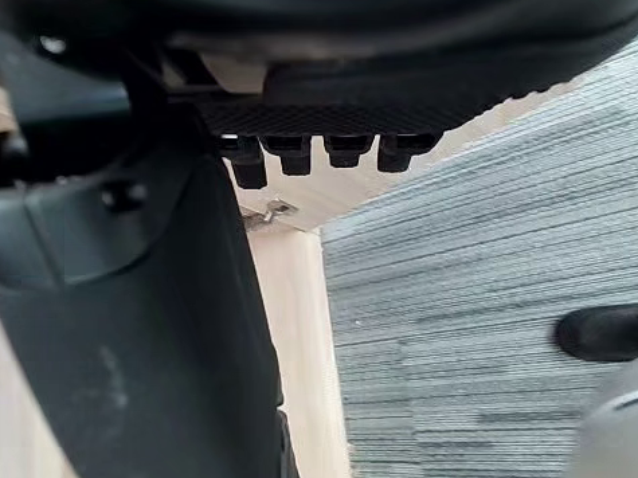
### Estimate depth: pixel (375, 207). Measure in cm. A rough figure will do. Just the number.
68

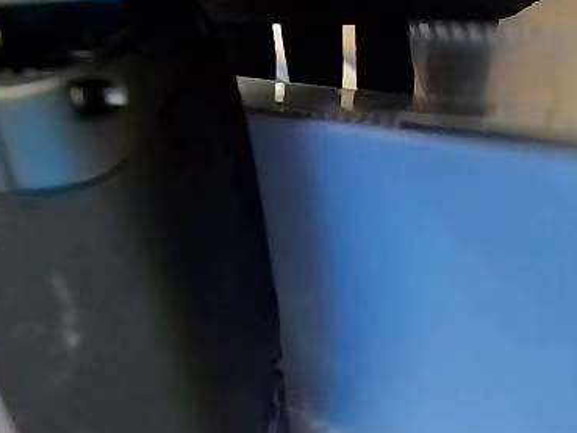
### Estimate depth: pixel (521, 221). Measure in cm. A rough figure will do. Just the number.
6

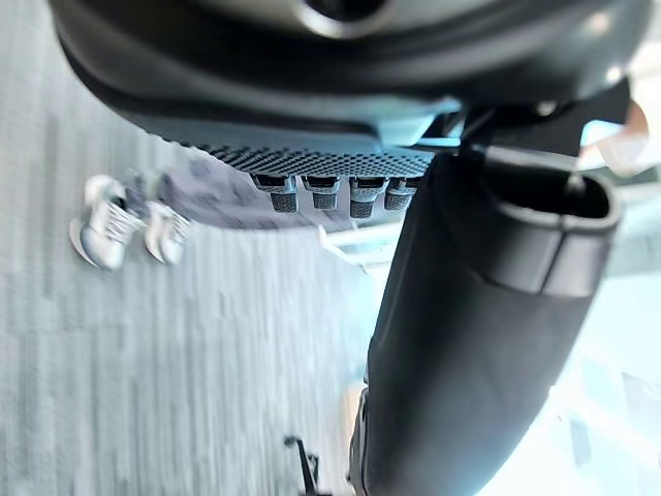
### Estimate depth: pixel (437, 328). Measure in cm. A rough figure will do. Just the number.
5

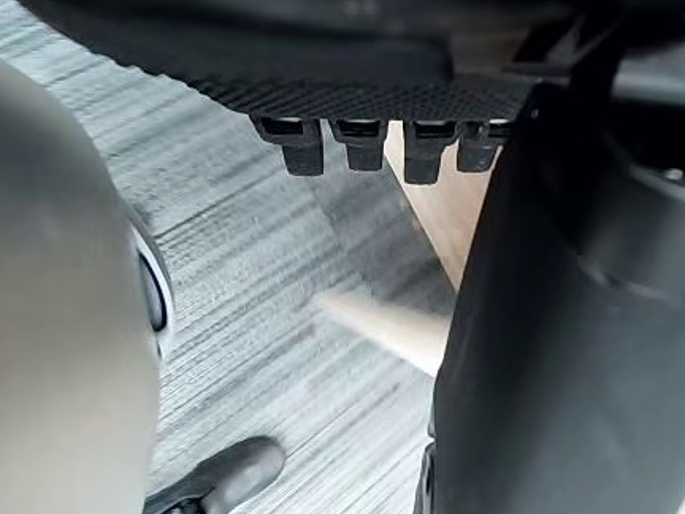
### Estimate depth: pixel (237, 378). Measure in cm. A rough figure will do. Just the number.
61

